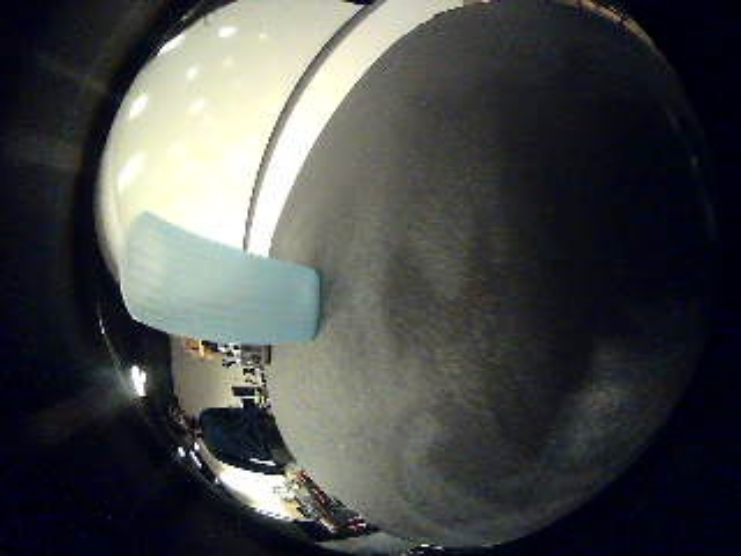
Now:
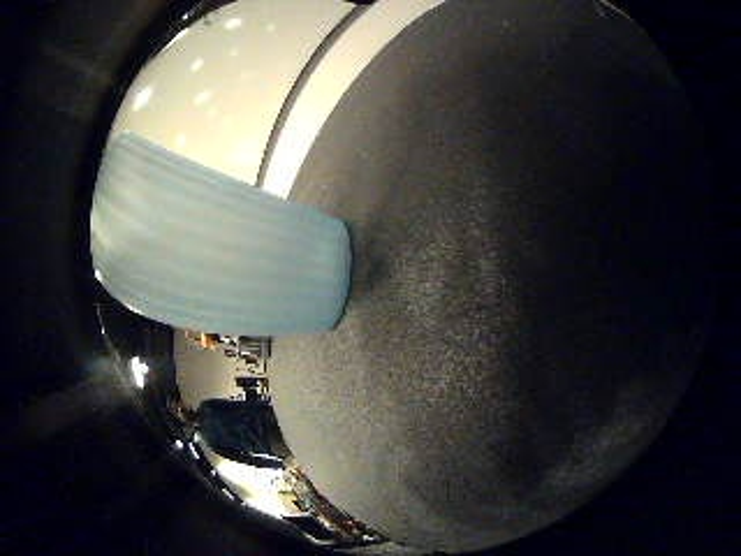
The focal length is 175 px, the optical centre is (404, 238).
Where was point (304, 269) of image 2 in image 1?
[291, 306]
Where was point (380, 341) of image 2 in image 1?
[333, 347]
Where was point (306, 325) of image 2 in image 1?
[295, 337]
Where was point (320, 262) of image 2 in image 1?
[300, 301]
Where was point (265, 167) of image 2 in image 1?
[258, 188]
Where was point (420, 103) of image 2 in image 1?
[360, 184]
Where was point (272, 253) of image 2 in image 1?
[272, 298]
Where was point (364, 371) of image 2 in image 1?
[327, 364]
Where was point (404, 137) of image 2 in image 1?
[349, 215]
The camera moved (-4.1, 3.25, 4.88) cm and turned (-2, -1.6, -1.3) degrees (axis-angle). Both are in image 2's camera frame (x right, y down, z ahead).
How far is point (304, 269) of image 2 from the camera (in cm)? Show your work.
In image 1: (291, 306)
Lens distortion: too large to triangulate
Estimated depth: about 7.0 cm
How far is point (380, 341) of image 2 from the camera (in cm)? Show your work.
In image 1: (333, 347)
Lens distortion: too large to triangulate
Estimated depth: about 6.5 cm
